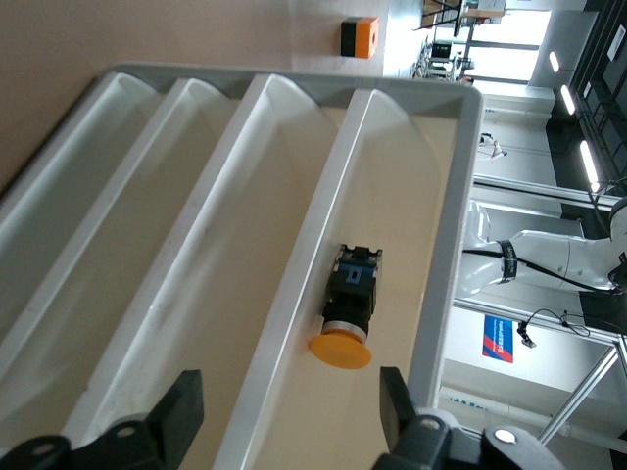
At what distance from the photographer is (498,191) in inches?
53.68

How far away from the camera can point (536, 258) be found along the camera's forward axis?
0.718 m

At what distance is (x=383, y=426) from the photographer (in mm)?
142

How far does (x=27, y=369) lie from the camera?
19.4 centimetres

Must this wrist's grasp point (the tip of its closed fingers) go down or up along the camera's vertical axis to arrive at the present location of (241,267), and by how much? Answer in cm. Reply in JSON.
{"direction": "up", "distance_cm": 4.5}

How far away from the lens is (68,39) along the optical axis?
273 mm

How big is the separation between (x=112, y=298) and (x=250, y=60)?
1.275 feet

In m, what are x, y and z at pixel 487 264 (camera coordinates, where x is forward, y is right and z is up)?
(0.713, 0.322, -0.049)

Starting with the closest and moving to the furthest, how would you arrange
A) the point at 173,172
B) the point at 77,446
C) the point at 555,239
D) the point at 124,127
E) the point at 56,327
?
the point at 77,446 → the point at 56,327 → the point at 173,172 → the point at 124,127 → the point at 555,239

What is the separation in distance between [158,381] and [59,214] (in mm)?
163

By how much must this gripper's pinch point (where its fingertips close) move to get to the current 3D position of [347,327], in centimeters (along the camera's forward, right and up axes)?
(6.5, 2.9, 0.9)

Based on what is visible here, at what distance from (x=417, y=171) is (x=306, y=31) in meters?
0.490

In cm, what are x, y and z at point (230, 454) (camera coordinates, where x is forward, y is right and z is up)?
(14.8, -3.4, -8.5)

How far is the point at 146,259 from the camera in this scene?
0.243m

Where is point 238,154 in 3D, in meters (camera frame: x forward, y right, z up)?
(0.223, -0.046, 0.050)

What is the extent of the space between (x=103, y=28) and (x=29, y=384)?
26.2 centimetres

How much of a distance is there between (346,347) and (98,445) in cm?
14.1

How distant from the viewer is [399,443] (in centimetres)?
10.1

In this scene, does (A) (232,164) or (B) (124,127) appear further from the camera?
(B) (124,127)

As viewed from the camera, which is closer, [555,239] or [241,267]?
[241,267]

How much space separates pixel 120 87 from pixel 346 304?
23.9 cm

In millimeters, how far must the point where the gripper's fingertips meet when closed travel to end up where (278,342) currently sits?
18

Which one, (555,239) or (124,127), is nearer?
(124,127)

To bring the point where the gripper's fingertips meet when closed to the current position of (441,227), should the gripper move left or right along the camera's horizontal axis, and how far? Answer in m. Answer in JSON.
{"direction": "right", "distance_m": 0.071}

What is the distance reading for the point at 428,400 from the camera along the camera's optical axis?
150 millimetres

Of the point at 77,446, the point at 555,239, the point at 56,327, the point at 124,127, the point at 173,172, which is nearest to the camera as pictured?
the point at 77,446

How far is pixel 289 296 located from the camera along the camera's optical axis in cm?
17.9
